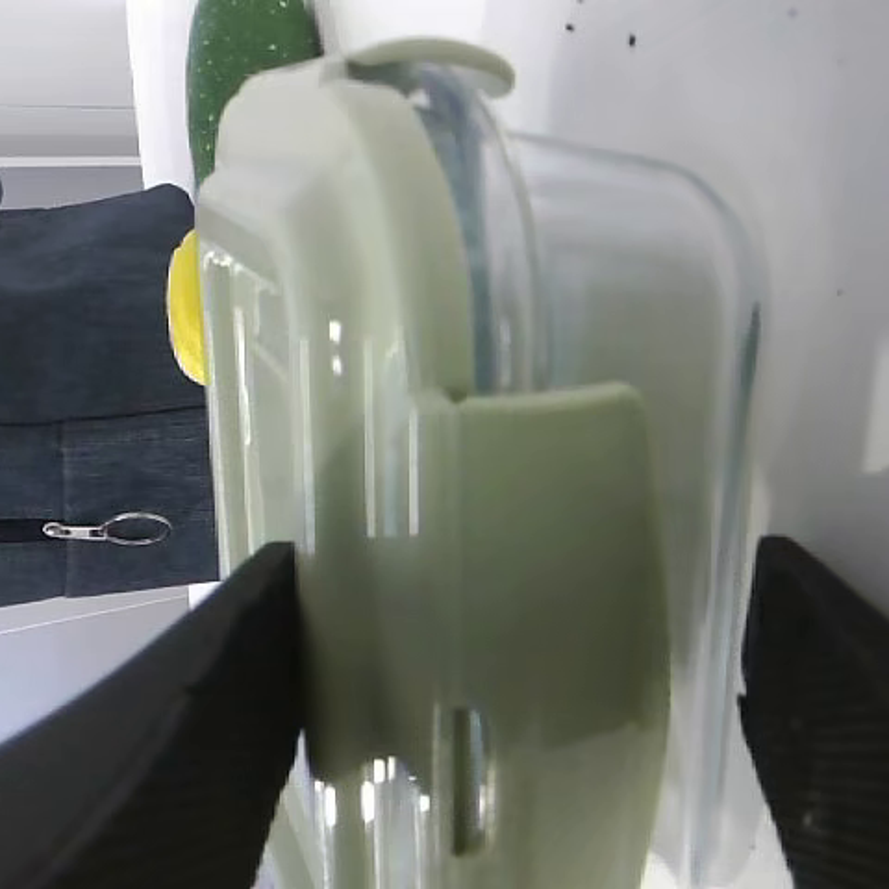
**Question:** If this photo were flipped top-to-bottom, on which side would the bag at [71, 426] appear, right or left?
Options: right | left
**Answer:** left

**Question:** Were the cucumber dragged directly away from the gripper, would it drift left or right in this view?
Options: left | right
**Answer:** left

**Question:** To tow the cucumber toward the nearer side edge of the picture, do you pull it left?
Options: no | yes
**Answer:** yes

